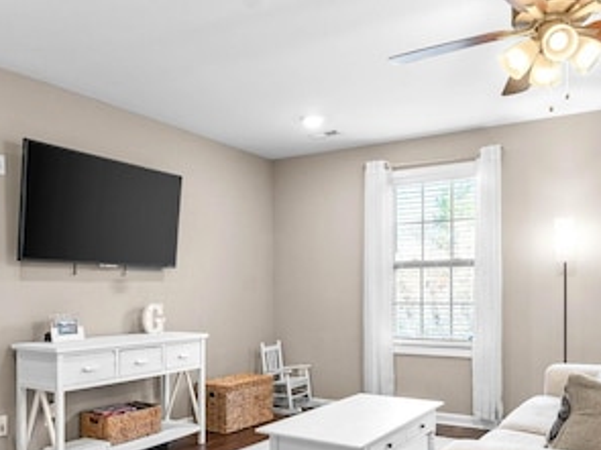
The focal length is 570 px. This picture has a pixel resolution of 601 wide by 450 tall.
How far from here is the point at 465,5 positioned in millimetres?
2772

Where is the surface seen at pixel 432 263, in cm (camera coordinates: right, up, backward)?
(119, -36, -498)

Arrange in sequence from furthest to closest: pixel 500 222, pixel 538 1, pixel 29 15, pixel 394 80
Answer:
pixel 500 222 → pixel 394 80 → pixel 29 15 → pixel 538 1

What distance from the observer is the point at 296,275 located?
5.65m

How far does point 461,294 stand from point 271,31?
2.81 m

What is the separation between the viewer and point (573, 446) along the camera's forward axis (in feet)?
5.19

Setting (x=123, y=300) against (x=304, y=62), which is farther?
(x=123, y=300)

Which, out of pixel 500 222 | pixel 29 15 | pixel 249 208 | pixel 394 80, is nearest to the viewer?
pixel 29 15

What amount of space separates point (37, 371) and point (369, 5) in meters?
2.70

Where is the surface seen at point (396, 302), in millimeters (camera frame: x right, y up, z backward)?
(893, -730, -5142)

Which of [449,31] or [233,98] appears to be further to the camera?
[233,98]

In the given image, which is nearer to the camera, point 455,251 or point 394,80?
point 394,80

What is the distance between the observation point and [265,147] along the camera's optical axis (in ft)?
17.9

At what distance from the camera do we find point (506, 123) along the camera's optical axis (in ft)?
15.3

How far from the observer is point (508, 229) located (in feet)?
15.1

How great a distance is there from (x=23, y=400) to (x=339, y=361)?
9.20ft

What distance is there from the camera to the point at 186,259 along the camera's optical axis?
4.81m

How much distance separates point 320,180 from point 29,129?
8.70 feet

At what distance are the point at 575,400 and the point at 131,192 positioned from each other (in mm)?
3365

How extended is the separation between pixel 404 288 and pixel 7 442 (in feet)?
10.9

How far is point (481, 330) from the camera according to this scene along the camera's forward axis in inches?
178

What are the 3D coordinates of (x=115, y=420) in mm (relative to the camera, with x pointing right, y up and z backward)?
(-1196, -1284, -3628)

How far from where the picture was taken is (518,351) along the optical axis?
4.44 m
